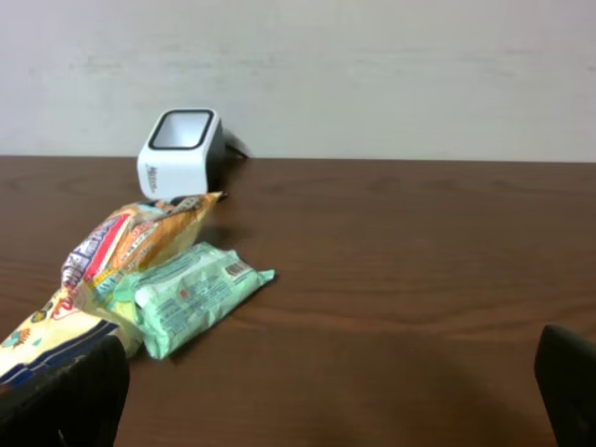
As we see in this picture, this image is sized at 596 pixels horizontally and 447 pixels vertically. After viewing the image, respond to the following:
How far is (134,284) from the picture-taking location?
31.1cm

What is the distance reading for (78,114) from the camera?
2.107 feet

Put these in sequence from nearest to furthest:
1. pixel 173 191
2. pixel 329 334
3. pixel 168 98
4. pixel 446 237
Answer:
pixel 329 334
pixel 446 237
pixel 173 191
pixel 168 98

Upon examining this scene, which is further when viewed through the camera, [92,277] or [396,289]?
[396,289]

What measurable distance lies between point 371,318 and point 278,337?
0.08 meters

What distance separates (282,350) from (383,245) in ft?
0.53

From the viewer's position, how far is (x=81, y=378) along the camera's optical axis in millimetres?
79

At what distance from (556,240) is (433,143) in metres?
0.23

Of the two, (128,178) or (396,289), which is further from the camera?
(128,178)

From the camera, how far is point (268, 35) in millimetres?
537

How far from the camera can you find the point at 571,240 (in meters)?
0.40

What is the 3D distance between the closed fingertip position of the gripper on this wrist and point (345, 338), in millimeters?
224

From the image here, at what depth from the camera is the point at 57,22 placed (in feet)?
1.88

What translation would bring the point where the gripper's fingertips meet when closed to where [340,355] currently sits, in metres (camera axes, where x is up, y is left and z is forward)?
(-0.063, -0.026, 0.202)

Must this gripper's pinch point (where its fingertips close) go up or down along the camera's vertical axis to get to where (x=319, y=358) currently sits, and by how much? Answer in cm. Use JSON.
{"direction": "down", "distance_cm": 6.5}

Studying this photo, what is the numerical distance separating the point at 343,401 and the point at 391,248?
0.18 metres

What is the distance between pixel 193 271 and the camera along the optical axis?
0.34 m

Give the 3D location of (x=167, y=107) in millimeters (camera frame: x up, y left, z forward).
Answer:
(173, 194, 612)

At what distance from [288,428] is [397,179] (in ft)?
1.21

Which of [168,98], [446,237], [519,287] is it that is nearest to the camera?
[519,287]

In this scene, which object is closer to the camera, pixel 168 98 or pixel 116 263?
pixel 116 263

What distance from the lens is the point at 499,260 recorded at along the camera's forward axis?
0.38 meters

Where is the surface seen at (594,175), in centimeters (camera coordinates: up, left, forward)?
(6.4, -39.9, 51.3)

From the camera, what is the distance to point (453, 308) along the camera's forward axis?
1.072 feet

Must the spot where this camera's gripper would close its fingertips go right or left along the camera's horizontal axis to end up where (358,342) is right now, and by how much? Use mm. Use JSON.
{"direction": "right", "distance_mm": 41}

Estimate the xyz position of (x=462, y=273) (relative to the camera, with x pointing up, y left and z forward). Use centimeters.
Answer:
(-4.7, -15.3, 36.3)

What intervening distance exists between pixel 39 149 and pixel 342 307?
0.61 metres
